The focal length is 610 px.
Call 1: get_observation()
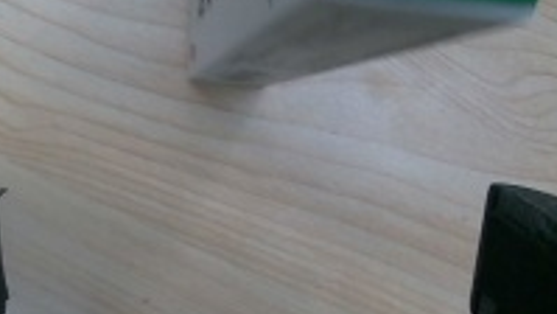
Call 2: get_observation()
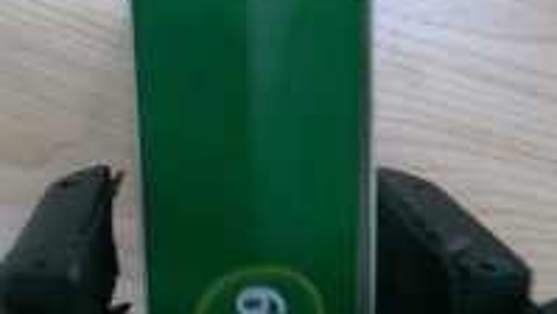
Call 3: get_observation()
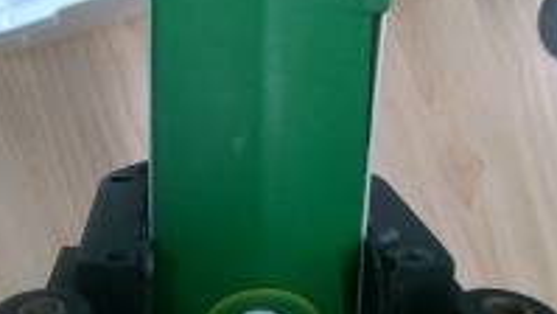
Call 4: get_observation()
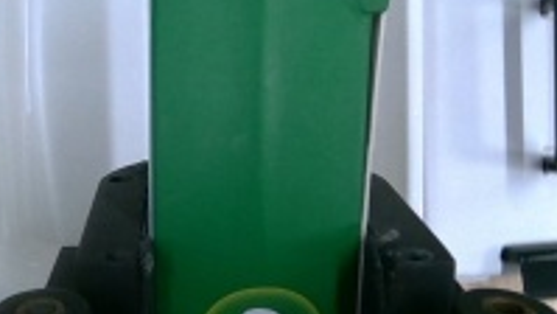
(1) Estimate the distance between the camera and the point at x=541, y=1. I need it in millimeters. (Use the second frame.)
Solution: Roughly 226 millimetres.
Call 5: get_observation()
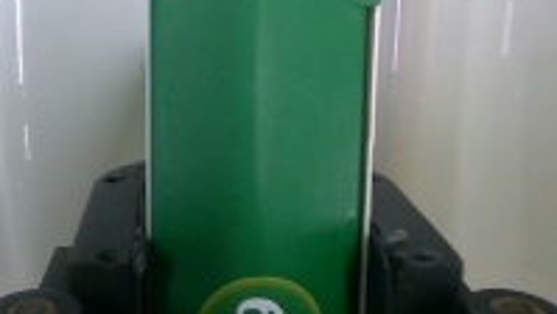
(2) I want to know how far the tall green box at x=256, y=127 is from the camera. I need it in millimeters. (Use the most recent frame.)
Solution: Roughly 77 millimetres.
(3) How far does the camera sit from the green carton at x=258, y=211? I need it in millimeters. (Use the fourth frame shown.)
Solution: Roughly 80 millimetres.
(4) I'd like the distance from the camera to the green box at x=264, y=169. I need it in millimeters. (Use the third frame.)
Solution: Roughly 78 millimetres.
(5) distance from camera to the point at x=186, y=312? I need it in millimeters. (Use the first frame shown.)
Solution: Roughly 216 millimetres.
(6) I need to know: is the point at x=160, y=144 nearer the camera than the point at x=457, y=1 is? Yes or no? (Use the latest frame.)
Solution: Yes.
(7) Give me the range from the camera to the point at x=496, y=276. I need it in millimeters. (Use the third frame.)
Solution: Roughly 398 millimetres.
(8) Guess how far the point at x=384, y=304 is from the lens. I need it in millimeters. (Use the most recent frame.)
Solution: Roughly 81 millimetres.
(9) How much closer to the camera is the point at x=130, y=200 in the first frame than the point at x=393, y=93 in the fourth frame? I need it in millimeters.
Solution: 52 millimetres.
